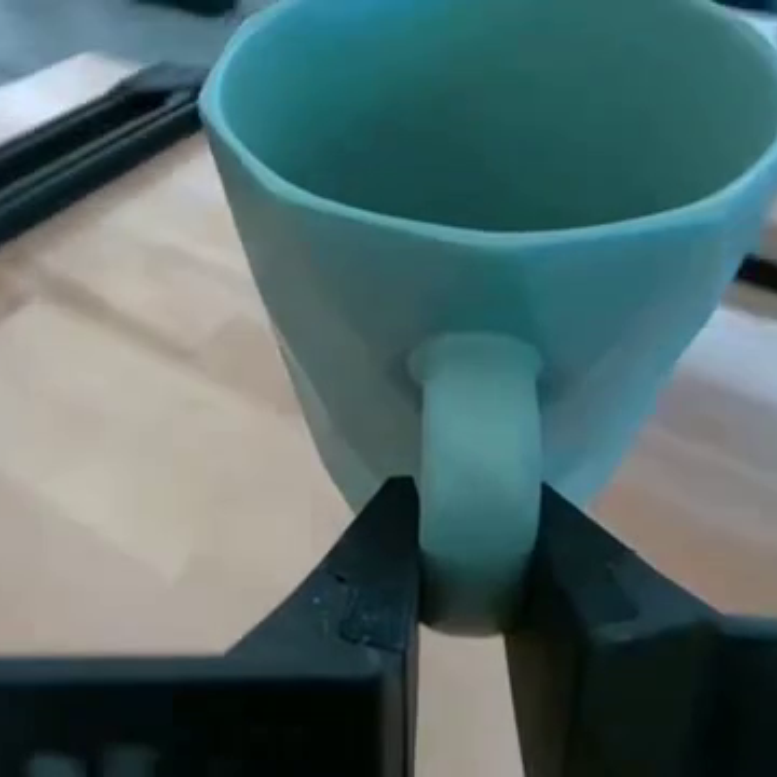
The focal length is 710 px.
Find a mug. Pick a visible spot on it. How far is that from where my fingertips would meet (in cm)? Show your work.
Where the fingertips would meet: at (445, 511), depth ≈ 10.9 cm
Mug: at (506, 160), depth ≈ 14.9 cm
Forward = object depth − fingertip depth = 14.9 − 10.9 = 4.0 cm
Right of the fingertips ≈ 1.7 cm
Down from the fingertips ≈ -6.7 cm
Distance = √(forward² + right² + down²) = √(4.0² + 1.7² + (-6.7)²) = 8.0 cm
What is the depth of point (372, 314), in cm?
9.2
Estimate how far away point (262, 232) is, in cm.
9.5
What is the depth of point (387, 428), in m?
0.112
